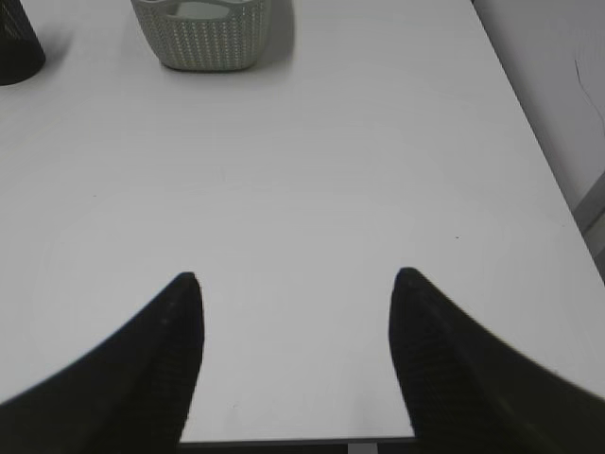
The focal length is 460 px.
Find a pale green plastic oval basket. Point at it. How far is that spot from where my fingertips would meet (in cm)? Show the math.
Where the fingertips would meet: at (299, 307), depth ≈ 12.1 cm
Pale green plastic oval basket: at (203, 43), depth ≈ 50.1 cm
Forward = object depth - fingertip depth = 50.1 - 12.1 = 38.0 cm
Right of the fingertips ≈ -10.7 cm
Down from the fingertips ≈ -20.4 cm
Straight-line distance = √(forward² + right² + down²) = √(38.0² + (-10.7)² + (-20.4)²) = 44.4 cm
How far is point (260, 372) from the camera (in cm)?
32.8
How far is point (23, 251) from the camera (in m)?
0.387
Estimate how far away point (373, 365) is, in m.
0.332
